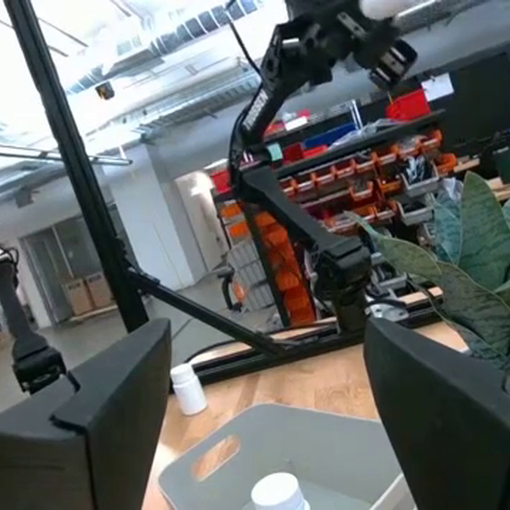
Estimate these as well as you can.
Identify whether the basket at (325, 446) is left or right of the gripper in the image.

Looks like right.

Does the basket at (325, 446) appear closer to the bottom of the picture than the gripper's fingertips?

Yes.

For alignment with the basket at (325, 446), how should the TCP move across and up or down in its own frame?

It's 8.2 centimeters right and 24.7 centimeters down in the gripper's frame.

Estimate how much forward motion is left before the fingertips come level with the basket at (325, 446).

Around 22.5 centimeters to go.

